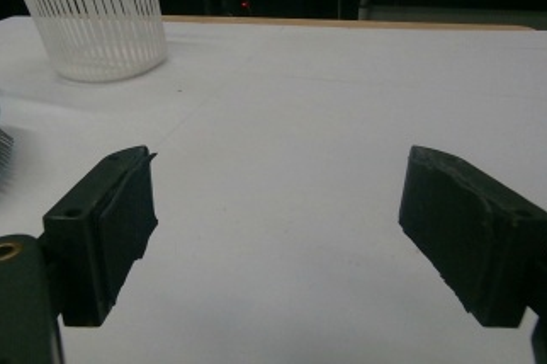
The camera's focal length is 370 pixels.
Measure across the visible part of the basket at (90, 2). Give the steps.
Physical size: about 11.5 cm
Opposite edges: (38, 28), (158, 6)
Size in pixels = sqrt((158 - 38)^2 + (28 - 6)^2) = 122 px
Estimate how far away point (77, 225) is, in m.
0.065
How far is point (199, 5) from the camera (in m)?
1.890
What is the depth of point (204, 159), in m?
0.242
